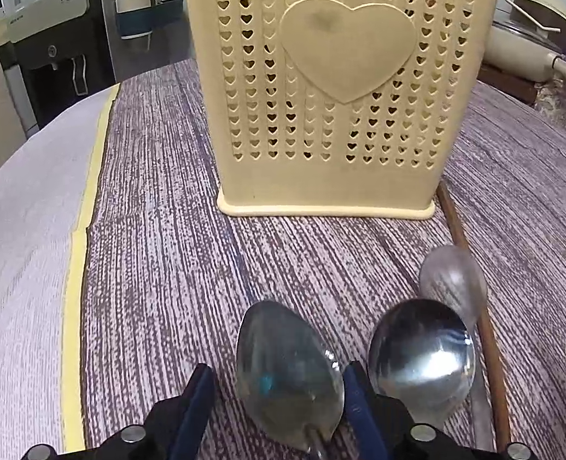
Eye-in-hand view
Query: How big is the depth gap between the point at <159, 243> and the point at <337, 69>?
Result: About 4.4cm further away.
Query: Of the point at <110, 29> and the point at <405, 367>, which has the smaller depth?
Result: Looks like the point at <405, 367>.
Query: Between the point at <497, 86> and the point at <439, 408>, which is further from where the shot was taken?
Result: The point at <497, 86> is further.
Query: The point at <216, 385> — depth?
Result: I'd estimate 11.8cm.
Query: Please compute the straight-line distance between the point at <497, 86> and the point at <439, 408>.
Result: Approximately 78.3cm.
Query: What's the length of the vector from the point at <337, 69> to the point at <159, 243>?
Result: I'd say 12.7cm.
